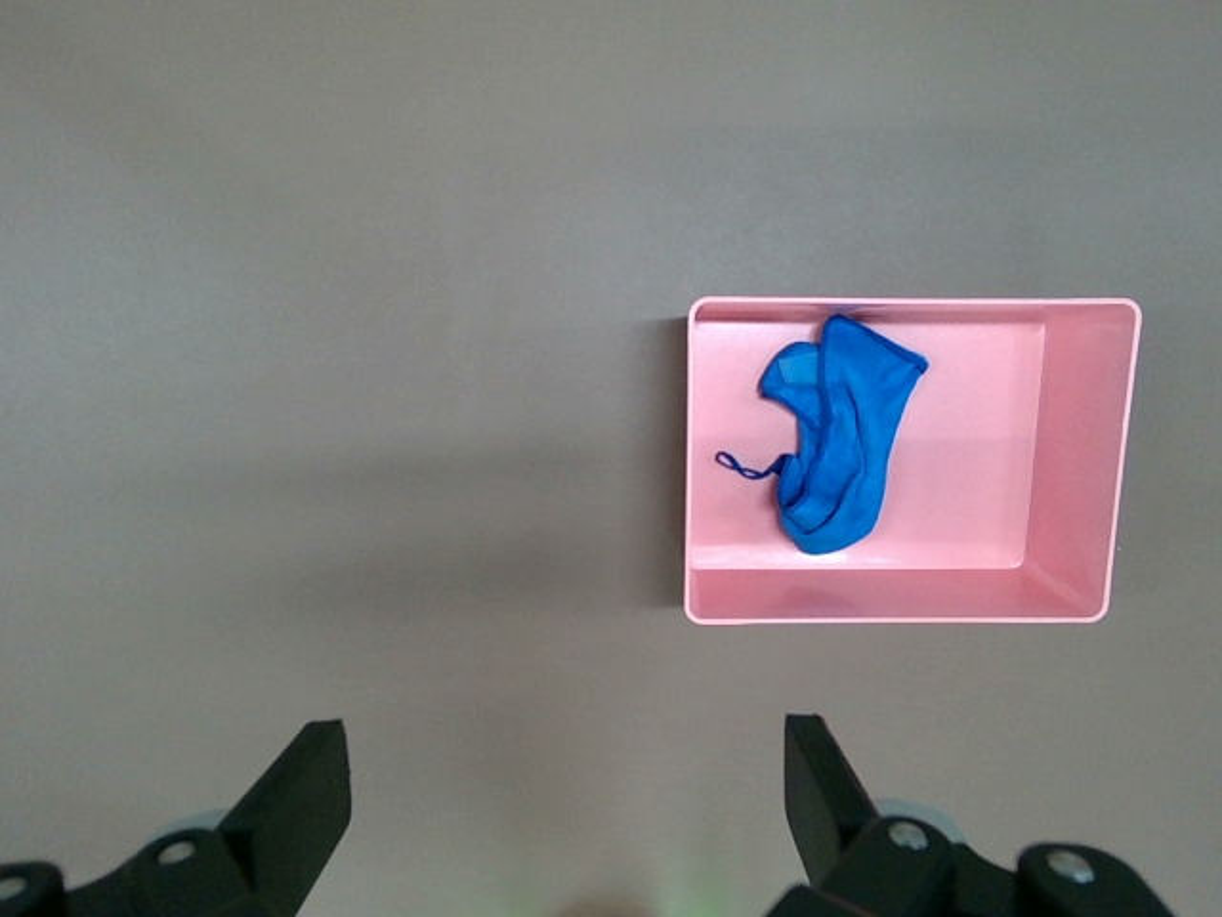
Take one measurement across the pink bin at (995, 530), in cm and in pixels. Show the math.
Real size ≈ 33.1 cm
Opposite edges: (688, 461), (1121, 463)
Apparent size = √((1121 - 688)² + (463 - 461)²) = 433 px
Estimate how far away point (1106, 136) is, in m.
0.589
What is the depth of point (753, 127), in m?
0.591
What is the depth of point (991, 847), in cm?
69.6
